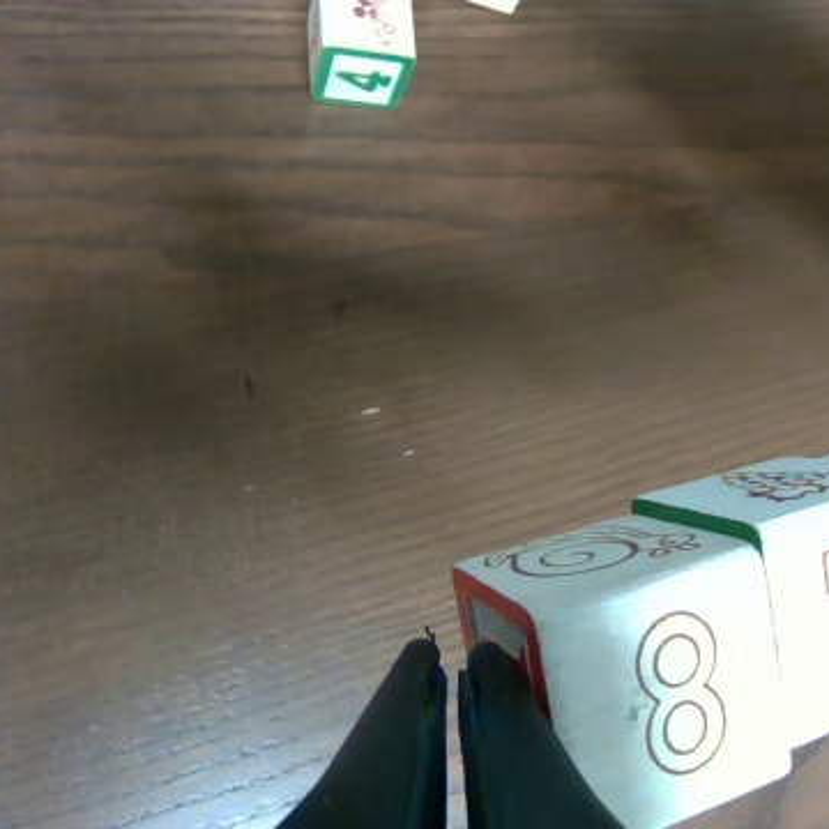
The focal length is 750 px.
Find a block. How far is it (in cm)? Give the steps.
Position in the image: (364, 56)
Edge pixels: (309, 54), (413, 54)
Span in pixels = 413 - 309 = 104 px
Real span ~ 3.3 cm
Depth = focal length * real span / span in pixels = 750 * 3.3 / 104 = 23.8 cm
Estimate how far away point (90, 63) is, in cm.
23.2
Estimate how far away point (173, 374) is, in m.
0.222
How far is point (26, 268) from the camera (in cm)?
21.4
